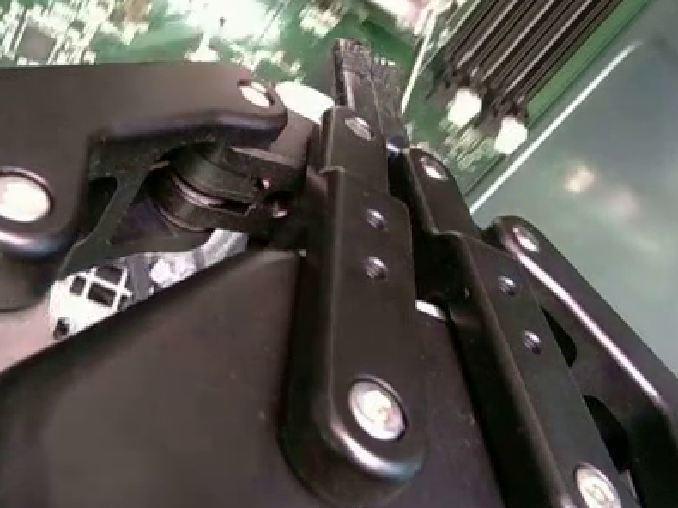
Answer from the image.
how far is point column 642, row 414 from point column 659, row 306 in real life
Answer: About 7.7 cm.
Depth to point column 642, row 127, please.
Answer: About 20.5 cm.
How far is point column 332, row 138 from where the picture was taken?
Answer: About 12.1 cm.
For the log: distance between point column 332, row 138 and point column 103, row 76?
Answer: About 4.2 cm.
